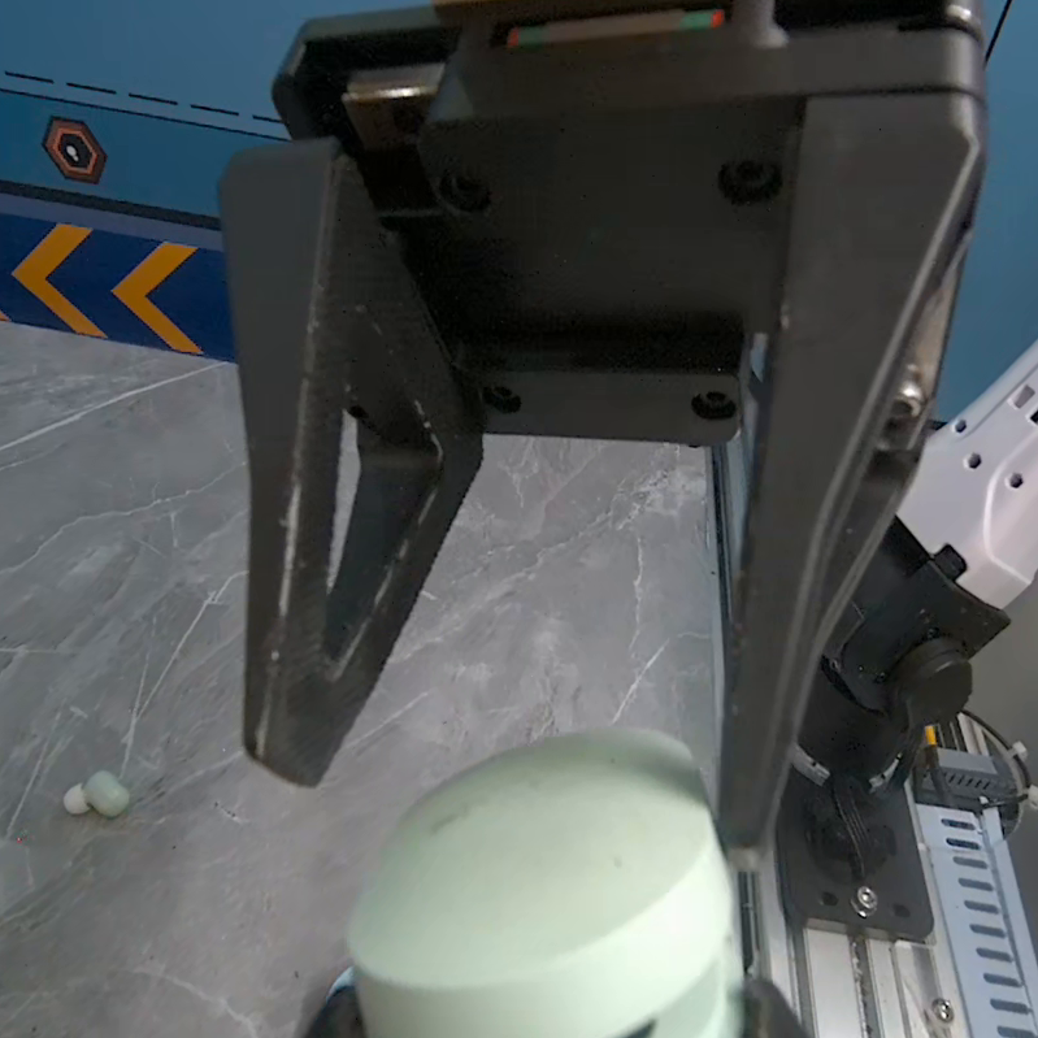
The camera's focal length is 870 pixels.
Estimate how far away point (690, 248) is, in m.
0.129
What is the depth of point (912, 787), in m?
0.473
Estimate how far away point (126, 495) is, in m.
0.549
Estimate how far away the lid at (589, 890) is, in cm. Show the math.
True size ≈ 3.7 cm
Edges: (352, 959), (722, 853)
Size in pixels = √((722 − 352)² + (959 − 853)²) = 385 px
Depth = focal length × true size ÷ size in pixels = 870 × 3.7 ÷ 385 = 8.4 cm
